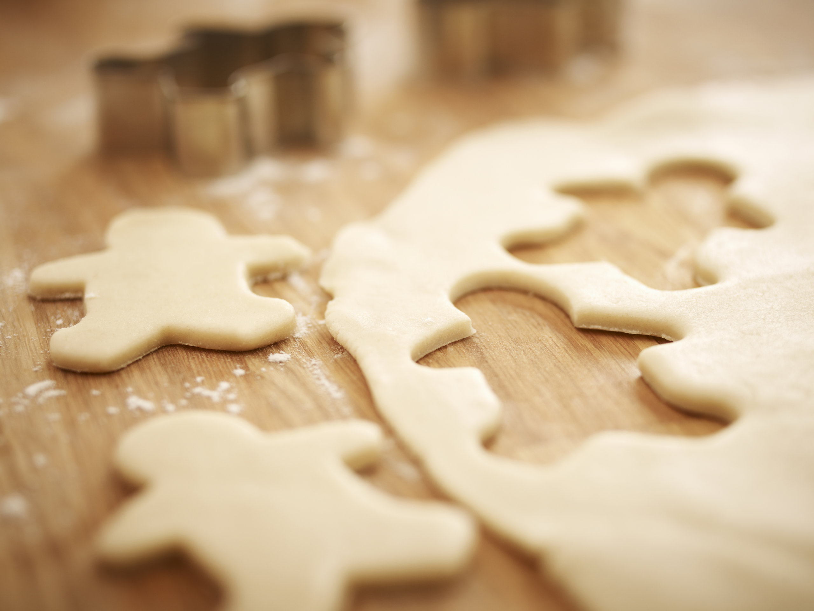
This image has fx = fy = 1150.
Identify whichever of the raw cookie dough at (168, 288) and the metal cookie cutter at (228, 95) lies farther from the camera. Probably the metal cookie cutter.
Say the depth of pixel (92, 281). Give it in centimetres. Roughly 29.6 cm.
need distance the raw cookie dough at (168, 288) to the metal cookie cutter at (228, 95)
Give it in centimetres. Straight line: 7.5 cm.
